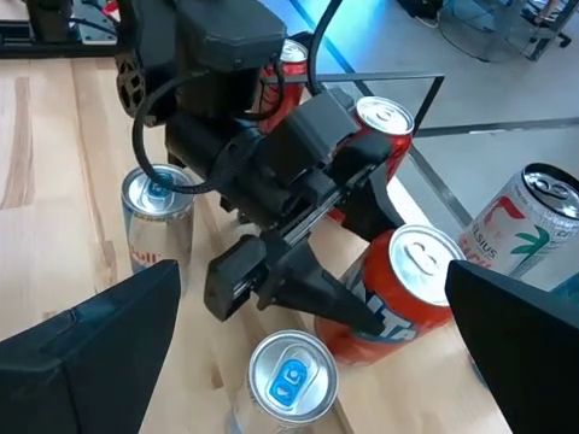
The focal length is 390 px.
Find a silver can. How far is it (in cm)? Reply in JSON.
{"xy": [542, 209], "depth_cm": 26.0}
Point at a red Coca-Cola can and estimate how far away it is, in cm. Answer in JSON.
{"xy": [294, 50], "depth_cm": 48.4}
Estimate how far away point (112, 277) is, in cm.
37.4
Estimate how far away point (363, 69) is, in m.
2.53
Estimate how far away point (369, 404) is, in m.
0.30
